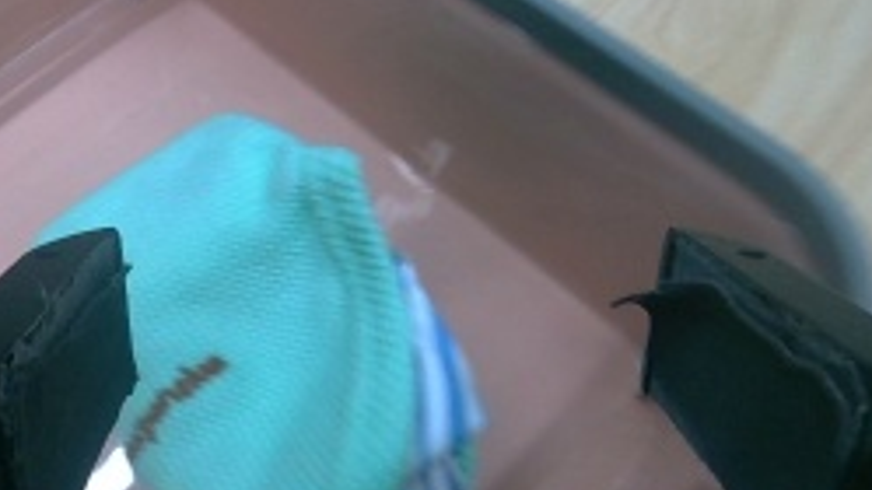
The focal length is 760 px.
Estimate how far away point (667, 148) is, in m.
0.166
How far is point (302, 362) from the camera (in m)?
0.182
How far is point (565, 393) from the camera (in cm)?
22.1
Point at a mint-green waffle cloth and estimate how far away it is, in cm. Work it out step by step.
Pixel: (267, 418)
Edges: (131, 455), (410, 343)
Apparent span = √((410 − 131)² + (455 − 343)²) = 301 px
Physical span ≈ 7.3 cm
Depth = focal length × physical span / apparent span = 760 × 7.3 / 301 = 18.4 cm
